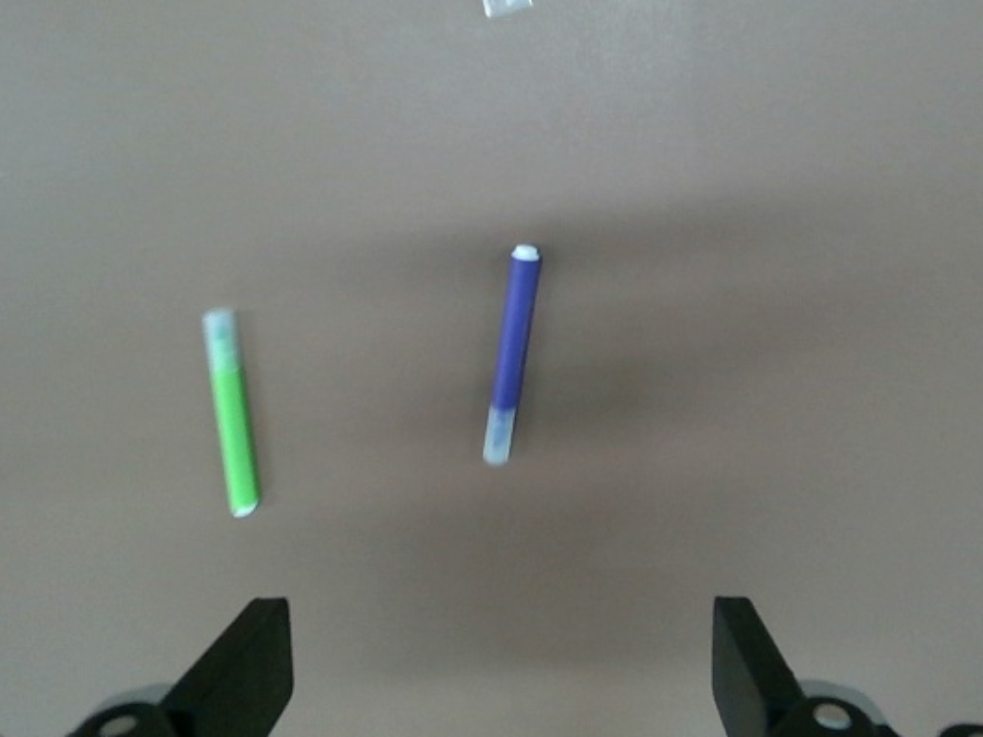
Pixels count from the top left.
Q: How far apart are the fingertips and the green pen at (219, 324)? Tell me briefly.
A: approx 0.322 m
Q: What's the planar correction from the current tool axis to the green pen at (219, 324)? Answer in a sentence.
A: It's 0.183 m to the left and 0.050 m up.
